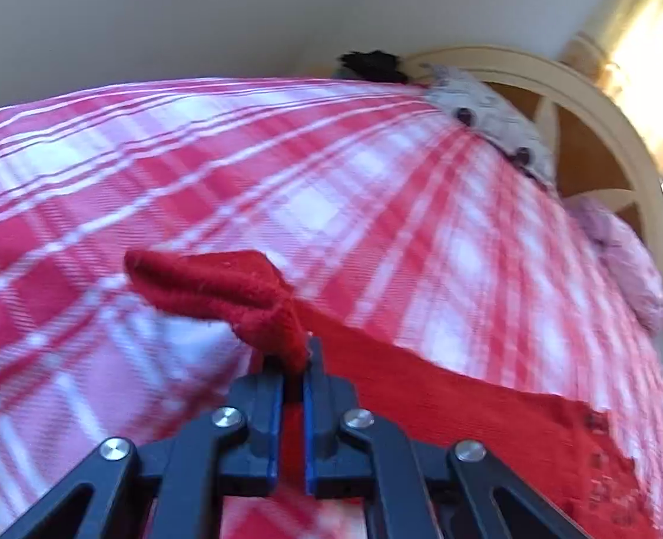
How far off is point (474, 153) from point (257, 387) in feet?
3.08

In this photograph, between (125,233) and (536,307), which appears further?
(536,307)

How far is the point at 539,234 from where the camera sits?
722mm

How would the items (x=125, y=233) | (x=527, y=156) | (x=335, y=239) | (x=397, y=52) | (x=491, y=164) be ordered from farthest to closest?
(x=397, y=52), (x=527, y=156), (x=491, y=164), (x=335, y=239), (x=125, y=233)

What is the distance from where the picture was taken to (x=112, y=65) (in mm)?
834

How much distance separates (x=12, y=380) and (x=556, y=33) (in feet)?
6.43

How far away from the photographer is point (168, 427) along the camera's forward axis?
0.14 meters

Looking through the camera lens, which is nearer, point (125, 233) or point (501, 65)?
point (125, 233)

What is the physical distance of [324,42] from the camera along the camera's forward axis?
5.511ft

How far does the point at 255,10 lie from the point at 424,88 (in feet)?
2.41

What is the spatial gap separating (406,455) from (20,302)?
0.572ft

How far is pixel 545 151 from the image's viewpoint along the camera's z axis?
113.0 cm

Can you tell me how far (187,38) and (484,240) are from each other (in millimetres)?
1165

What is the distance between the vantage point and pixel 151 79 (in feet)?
3.33

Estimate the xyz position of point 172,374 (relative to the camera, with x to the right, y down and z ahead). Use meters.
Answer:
(-0.073, 0.050, 0.152)

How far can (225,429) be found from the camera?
0.07 metres

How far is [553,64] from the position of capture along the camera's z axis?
47.41 inches

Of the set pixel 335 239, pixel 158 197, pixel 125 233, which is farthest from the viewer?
pixel 335 239

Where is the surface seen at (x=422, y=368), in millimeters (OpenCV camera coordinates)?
(67, 71, 249)

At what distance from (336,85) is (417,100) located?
1.317 ft

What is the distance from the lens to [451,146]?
30.18 inches

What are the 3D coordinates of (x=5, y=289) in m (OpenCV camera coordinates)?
(-0.157, 0.012, 0.121)

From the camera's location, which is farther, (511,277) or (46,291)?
(511,277)
